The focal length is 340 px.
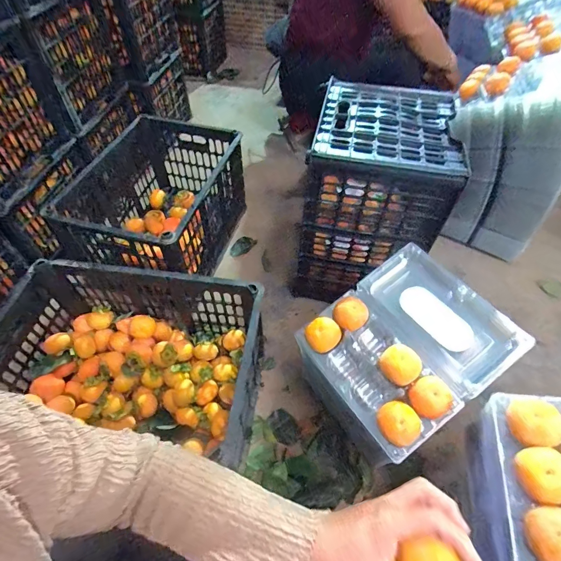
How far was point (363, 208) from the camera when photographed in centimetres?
73.6

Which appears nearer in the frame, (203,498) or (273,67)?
(203,498)

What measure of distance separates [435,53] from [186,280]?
1154 millimetres

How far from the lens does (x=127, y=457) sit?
1.071 feet

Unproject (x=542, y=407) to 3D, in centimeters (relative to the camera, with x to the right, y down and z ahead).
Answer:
(33.1, 16.1, 42.9)

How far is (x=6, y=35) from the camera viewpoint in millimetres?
785

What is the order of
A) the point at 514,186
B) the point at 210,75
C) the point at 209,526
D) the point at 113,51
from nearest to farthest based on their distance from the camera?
the point at 209,526
the point at 514,186
the point at 113,51
the point at 210,75

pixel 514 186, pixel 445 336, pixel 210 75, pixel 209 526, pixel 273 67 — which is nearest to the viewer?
pixel 209 526

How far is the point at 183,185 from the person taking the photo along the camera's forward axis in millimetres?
1257

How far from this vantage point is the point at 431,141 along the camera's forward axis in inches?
27.38

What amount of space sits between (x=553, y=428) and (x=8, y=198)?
3.701 ft

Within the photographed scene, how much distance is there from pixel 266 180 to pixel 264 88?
0.484m

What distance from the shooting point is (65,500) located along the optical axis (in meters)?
0.263

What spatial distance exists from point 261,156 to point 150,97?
49.8 cm

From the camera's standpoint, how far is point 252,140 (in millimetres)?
1631

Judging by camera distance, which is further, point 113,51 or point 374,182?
point 113,51

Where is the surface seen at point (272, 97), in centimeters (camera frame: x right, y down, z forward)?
(-4.4, -94.0, 175.1)

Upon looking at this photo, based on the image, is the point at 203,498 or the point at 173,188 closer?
the point at 203,498

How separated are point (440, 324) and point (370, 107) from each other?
505 mm

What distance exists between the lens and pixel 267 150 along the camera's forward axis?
1552 millimetres

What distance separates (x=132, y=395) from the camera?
76.1cm

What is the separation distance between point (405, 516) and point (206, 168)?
1.149m

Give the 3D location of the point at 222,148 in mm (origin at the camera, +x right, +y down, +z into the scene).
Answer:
(-189, -433, 1119)
